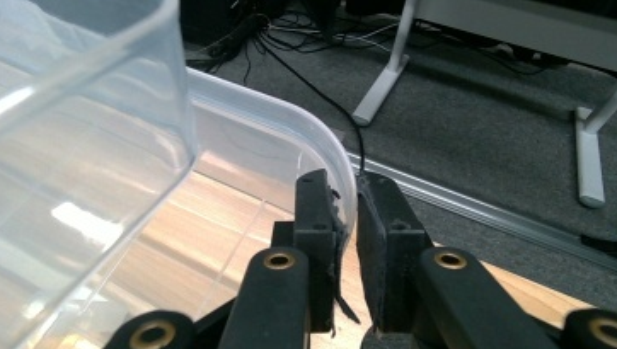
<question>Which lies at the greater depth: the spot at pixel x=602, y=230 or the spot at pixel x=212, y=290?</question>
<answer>The spot at pixel x=602, y=230</answer>
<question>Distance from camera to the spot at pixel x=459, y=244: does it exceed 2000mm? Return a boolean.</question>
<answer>False</answer>
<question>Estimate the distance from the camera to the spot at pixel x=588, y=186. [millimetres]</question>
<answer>~1150mm</answer>
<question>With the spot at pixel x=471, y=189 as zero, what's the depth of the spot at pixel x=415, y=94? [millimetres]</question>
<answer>~290mm</answer>
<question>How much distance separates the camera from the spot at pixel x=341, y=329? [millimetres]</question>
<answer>~213mm</answer>
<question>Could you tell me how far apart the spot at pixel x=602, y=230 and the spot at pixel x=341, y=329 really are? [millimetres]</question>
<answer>~1225mm</answer>
